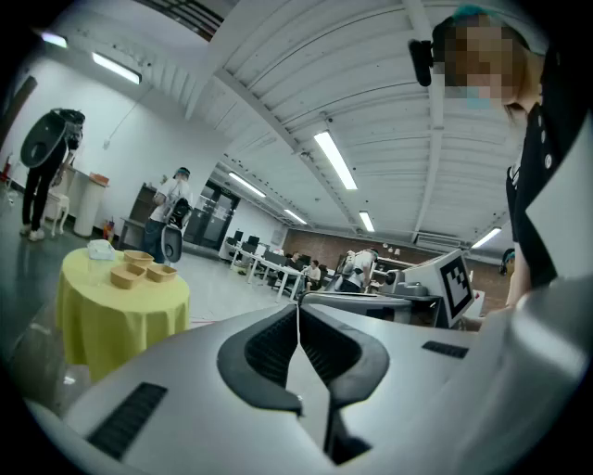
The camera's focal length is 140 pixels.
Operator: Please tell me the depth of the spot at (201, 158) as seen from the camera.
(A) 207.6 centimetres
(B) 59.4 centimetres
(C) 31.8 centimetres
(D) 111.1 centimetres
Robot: A
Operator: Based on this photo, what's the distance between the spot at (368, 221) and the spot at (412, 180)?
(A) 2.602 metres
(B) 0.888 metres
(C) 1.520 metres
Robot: C
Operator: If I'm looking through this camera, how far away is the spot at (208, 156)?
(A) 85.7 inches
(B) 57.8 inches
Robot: A
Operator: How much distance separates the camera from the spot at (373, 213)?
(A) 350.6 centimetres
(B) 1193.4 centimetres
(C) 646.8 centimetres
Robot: A
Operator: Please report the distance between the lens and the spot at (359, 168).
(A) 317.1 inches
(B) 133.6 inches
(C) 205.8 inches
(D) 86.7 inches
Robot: D
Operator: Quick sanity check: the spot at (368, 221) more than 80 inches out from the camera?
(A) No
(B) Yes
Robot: B
